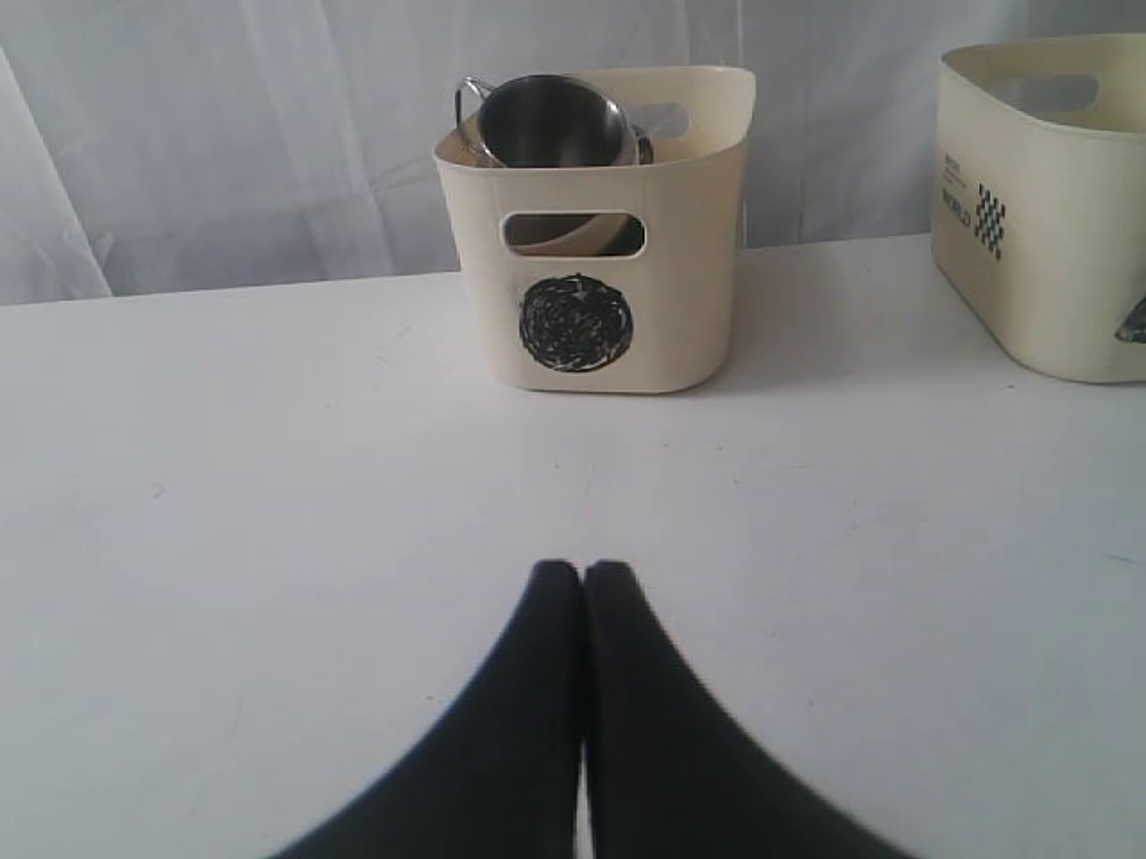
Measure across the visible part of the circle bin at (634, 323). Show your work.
Actual size ≈ 15.5 cm
Edges: (453, 229), (735, 229)
Size in pixels = 735 − 453 = 282 px
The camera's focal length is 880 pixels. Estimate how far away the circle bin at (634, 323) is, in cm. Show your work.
Distance = focal length × actual size ÷ size in pixels = 880 × 15.5 ÷ 282 = 48.4 cm
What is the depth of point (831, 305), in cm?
60.9
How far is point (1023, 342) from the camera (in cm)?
50.8
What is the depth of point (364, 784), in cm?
31.1
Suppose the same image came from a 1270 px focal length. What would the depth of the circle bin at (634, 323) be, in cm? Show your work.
Distance = focal length × actual size ÷ size in pixels = 1270 × 15.5 ÷ 282 = 69.8 cm
